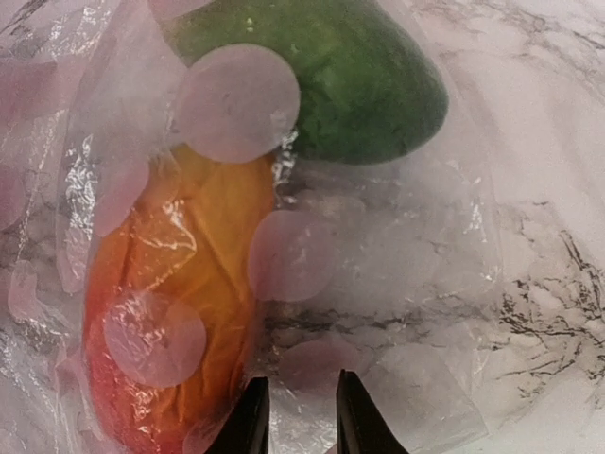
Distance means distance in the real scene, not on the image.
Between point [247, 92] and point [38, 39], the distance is 199 millimetres.
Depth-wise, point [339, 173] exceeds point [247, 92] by 40 millimetres.
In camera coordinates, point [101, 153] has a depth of 130 millimetres.
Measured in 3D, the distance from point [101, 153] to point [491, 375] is 192 millimetres.
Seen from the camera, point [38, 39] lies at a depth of 146 millimetres.
